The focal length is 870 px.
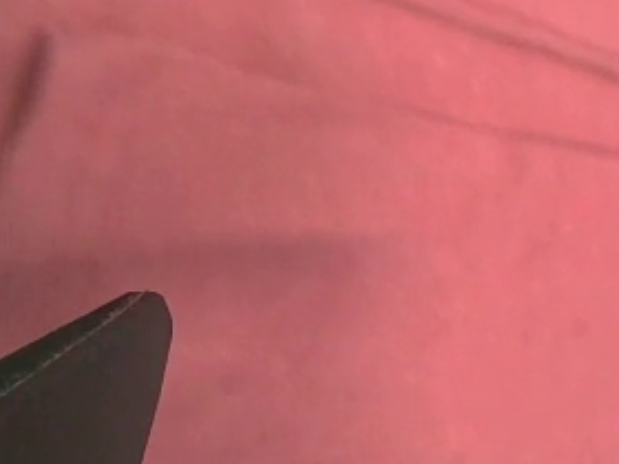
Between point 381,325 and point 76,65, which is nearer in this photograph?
point 76,65

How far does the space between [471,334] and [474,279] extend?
0.015 meters

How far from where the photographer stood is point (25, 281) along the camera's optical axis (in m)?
0.185

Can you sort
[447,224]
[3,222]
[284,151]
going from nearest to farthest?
[3,222] < [284,151] < [447,224]

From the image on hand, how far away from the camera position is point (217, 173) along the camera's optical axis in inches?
7.80

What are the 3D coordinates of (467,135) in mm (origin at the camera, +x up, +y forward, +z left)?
(25, 223, -41)

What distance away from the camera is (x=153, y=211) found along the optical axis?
0.194 meters

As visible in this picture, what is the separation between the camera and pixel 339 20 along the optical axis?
0.205 meters

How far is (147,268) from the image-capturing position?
0.640 feet

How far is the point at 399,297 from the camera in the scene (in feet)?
0.728

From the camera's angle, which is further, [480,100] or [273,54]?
[480,100]

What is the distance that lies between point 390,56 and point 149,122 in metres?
0.062

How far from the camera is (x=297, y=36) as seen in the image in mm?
202

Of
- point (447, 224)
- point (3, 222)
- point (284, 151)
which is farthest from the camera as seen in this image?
point (447, 224)

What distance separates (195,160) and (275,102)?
2.3 centimetres

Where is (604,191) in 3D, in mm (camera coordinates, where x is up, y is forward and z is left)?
(12, 245, -86)

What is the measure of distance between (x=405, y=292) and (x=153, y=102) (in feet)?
0.260

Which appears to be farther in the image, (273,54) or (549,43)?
(549,43)

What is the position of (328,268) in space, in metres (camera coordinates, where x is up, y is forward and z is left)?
(-0.009, 0.213, -0.005)

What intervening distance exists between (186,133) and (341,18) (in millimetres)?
46

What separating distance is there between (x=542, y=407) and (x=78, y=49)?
0.159 meters

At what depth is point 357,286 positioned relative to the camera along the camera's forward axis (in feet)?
0.711

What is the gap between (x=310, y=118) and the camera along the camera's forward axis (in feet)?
0.672
